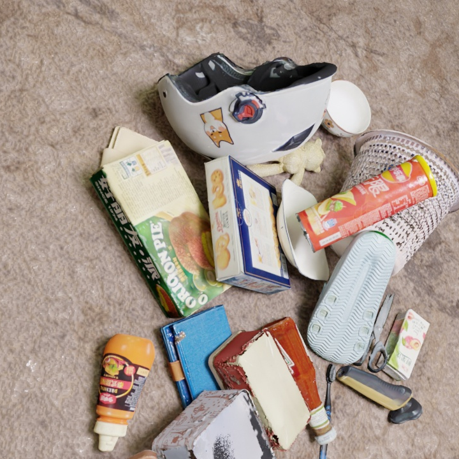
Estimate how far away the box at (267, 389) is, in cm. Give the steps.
Endpoints: (230, 337), (290, 447)
Actual span ≈ 18.2 cm
Apparent span = sqrt((290 - 230)^2 + (447 - 337)^2) = 125 px
Focal length ≈ 580 px
Depth = focal length * actual span / apparent span = 580 * 18.2 / 125 = 84.4 cm
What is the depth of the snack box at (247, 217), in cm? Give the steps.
Endpoints: (230, 156), (252, 290)
Actual span ≈ 20.9 cm
Apparent span = sqrt((252 - 230)^2 + (290 - 156)^2) = 136 px
Depth = focal length * actual span / apparent span = 580 * 20.9 / 136 = 89.1 cm
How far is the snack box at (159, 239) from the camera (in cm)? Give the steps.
Endpoints: (124, 157), (205, 305)
Actual span ≈ 24.6 cm
Apparent span = sqrt((205 - 124)^2 + (305 - 157)^2) = 169 px
Depth = focal length * actual span / apparent span = 580 * 24.6 / 169 = 84.4 cm
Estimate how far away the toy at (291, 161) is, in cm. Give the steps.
Endpoints: (249, 169), (322, 140)
Actual span ≈ 13.8 cm
Apparent span = sqrt((322 - 249)^2 + (169 - 140)^2) = 79 px
Depth = focal length * actual span / apparent span = 580 * 13.8 / 79 = 101.3 cm
